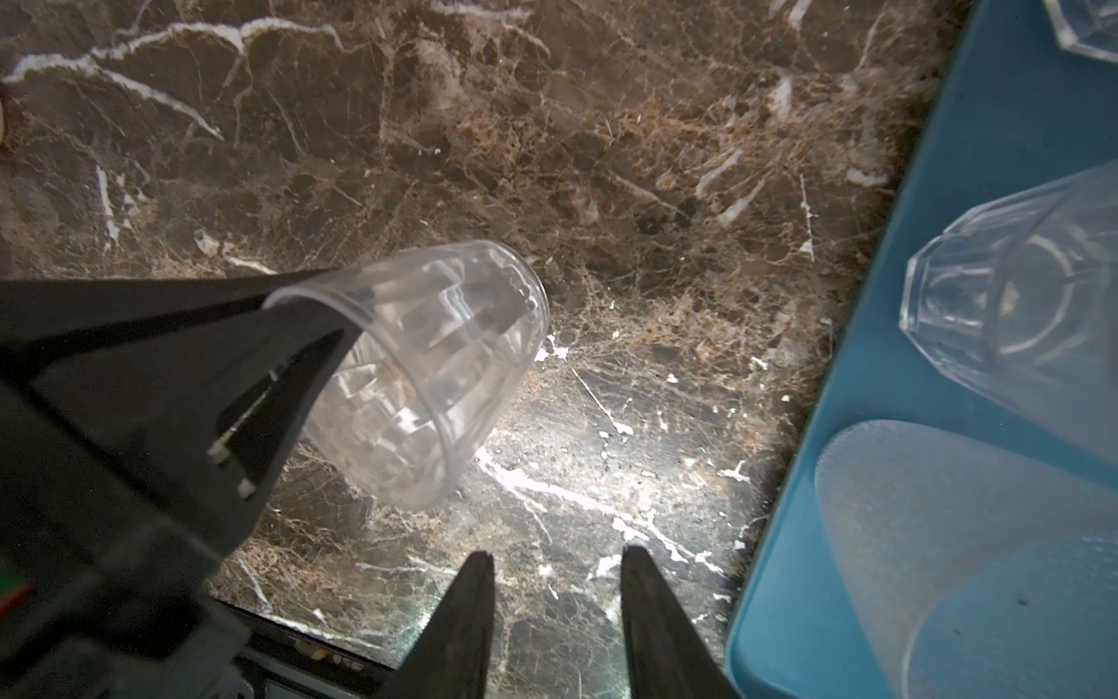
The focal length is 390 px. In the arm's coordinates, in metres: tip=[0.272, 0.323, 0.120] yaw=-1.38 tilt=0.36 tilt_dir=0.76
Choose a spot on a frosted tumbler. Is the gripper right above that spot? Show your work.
Frosted tumbler: pixel (1007, 307)
Spot straight below the gripper: (601, 416)
Error right in the picture ≈ 0.117 m
Error up in the picture ≈ 0.059 m
Picture right, in the arm's axes = (cos(yaw), sin(yaw)) = (cos(-1.38), sin(-1.38)) = (0.190, -0.982)
Picture up, in the arm's axes = (-sin(yaw), cos(yaw)) = (0.982, 0.190)
Move = error right × picture right + error up × picture up = 0.117 × (0.190, -0.982) + 0.059 × (0.982, 0.190) = (0.080, -0.104) m
Target = tip + move = (0.272, 0.323) + (0.080, -0.104) = (0.352, 0.219) m
Length of the move = √(0.080² + (-0.104)²) = 0.131 m
Lined up (within 0.02 m)? 0.131 ≥ 0.02, so no
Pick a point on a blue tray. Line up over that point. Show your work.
Blue tray: pixel (1011, 85)
Spot straight below the gripper: (601, 416)
Error right in the picture ≈ 0.149 m
Error up in the picture ≈ 0.131 m
Picture right, in the arm's axes = (cos(yaw), sin(yaw)) = (cos(-1.38), sin(-1.38)) = (0.190, -0.982)
Picture up, in the arm's axes = (-sin(yaw), cos(yaw)) = (0.982, 0.190)
Move = error right × picture right + error up × picture up = 0.149 × (0.190, -0.982) + 0.131 × (0.982, 0.190) = (0.157, -0.121) m
Target = tip + move = (0.272, 0.323) + (0.157, -0.121) = (0.429, 0.202) m
Length of the move = √(0.157² + (-0.121)²) = 0.198 m
Lined up before moving (within 0.02 m)? 0.198 ≥ 0.02, so no
